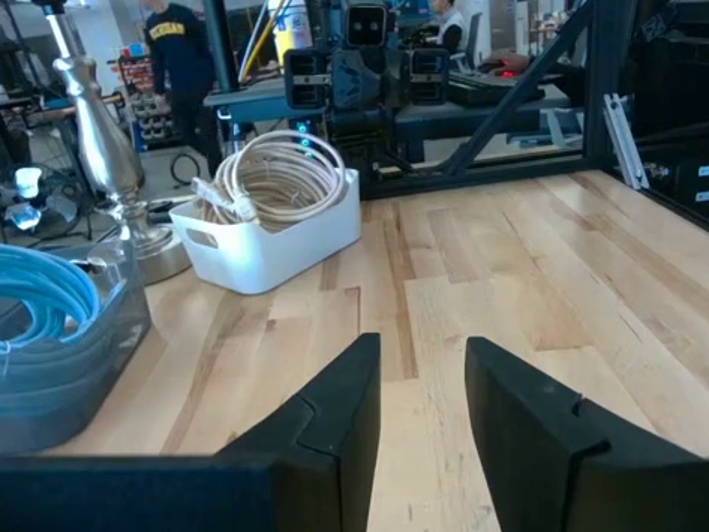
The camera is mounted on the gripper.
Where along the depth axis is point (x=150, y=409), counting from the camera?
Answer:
0.389 meters
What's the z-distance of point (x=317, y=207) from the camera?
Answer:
0.533 meters
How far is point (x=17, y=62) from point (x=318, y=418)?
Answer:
4.428 meters
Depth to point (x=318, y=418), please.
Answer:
0.068 meters
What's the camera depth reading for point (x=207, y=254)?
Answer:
0.531 meters
